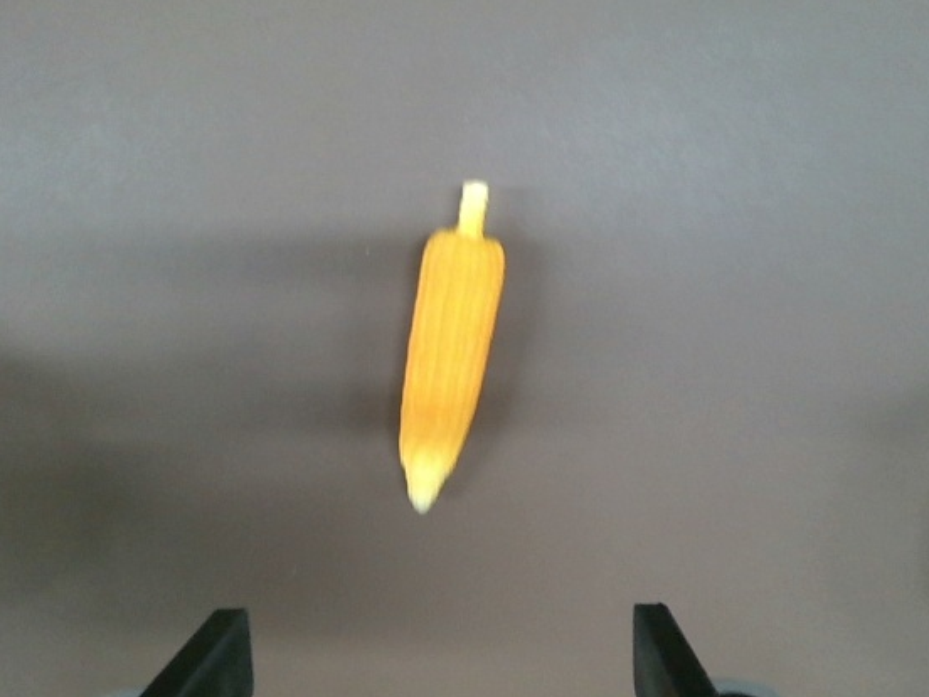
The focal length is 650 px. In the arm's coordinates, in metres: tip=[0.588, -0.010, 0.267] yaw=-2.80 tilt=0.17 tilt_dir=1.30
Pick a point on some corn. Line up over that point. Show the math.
Corn: at (461, 271)
Going straight down, the gripper lands at: (507, 362)
Error right in the image ≈ -0.022 m
Error up in the image ≈ 0.062 m
Image right, in the arm's axes = (cos(yaw), sin(yaw)) = (cos(-2.80), sin(-2.80)) = (-0.942, -0.335)
Image up, in the arm's axes = (-sin(yaw), cos(yaw)) = (0.335, -0.942)
Move = error right * image right + error up * image up = -0.022 * (-0.942, -0.335) + 0.062 * (0.335, -0.942) = (0.041, -0.051) m
Target = tip + move = (0.588, -0.010) + (0.041, -0.051) = (0.629, -0.061) m
Length of the move = sqrt(0.041^2 + (-0.051)^2) = 0.065 m
Lined up to begin with (within 0.02 m)? 0.065 >= 0.02, so no
